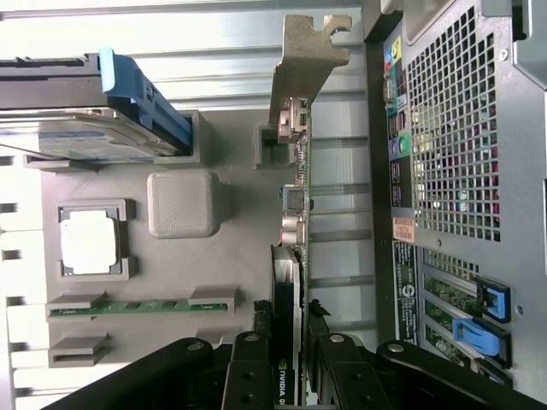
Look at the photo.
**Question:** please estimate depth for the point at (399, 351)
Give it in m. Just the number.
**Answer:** 0.098

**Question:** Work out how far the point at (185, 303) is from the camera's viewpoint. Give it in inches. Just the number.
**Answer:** 10.5

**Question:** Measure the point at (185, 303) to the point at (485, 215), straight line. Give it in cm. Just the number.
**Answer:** 21.5

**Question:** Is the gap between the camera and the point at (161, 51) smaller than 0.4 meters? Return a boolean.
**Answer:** True

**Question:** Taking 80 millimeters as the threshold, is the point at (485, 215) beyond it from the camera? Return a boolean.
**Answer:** True

